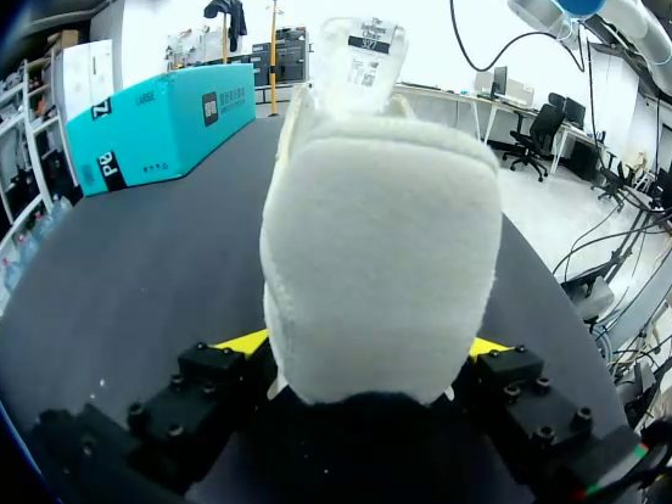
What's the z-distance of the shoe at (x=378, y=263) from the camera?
5.0 cm
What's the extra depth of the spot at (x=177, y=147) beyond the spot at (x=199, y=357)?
21.7 cm
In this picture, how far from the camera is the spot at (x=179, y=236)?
21.2 cm
